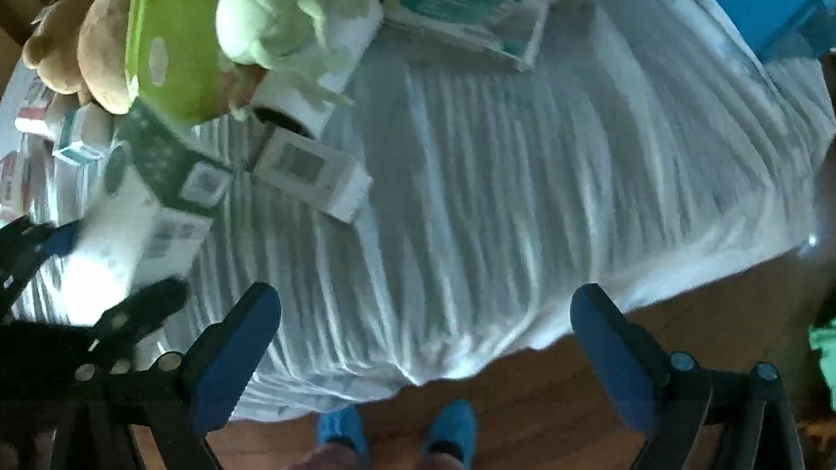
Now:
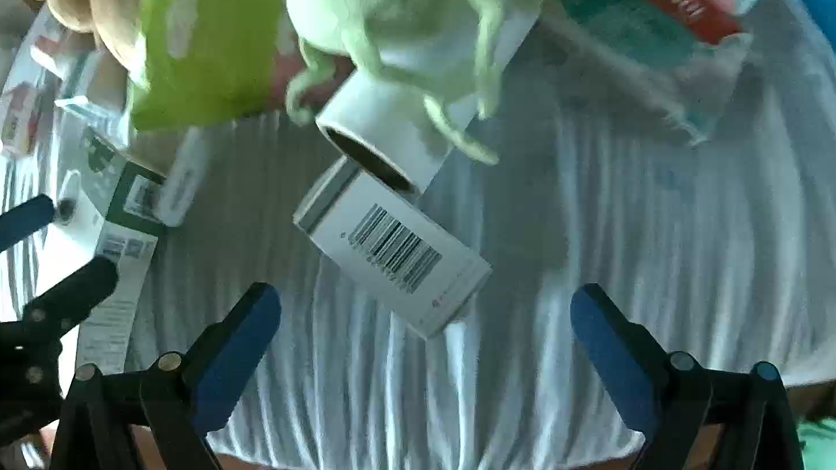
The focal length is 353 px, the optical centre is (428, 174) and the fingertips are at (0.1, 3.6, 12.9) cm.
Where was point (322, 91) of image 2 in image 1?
[249, 92]
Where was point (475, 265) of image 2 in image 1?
[362, 176]
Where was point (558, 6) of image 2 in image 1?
[396, 3]
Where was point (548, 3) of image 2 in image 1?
[389, 4]
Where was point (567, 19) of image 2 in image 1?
[403, 10]
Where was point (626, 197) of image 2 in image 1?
[469, 114]
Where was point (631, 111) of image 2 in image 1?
[464, 57]
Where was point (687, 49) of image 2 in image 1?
[496, 2]
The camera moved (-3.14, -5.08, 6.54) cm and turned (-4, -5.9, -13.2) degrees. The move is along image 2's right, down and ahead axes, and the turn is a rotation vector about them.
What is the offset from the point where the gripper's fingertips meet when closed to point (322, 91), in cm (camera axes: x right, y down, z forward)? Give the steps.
In image 1: (249, 92)
Lens distortion: too large to triangulate
Depth by eye ~ 15.0 cm
Right of the camera ~ -4.8 cm
Down from the camera ~ -3.7 cm
Offset = (right, down, depth) - fingertips = (-4.8, -3.7, 15.0) - (0.1, 3.6, 12.9) = (-4.9, -7.3, 2.1) cm
Is that point where the fingertips would close? no
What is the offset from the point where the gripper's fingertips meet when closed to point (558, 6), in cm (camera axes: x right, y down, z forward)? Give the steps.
In image 1: (396, 3)
Lens distortion: too large to triangulate
Depth by eye ~ 14.4 cm
Right of the camera ~ 6.1 cm
Down from the camera ~ -7.9 cm
Offset = (right, down, depth) - fingertips = (6.1, -7.9, 14.4) - (0.1, 3.6, 12.9) = (6.0, -11.5, 1.5) cm
Is that point where the fingertips would close? no
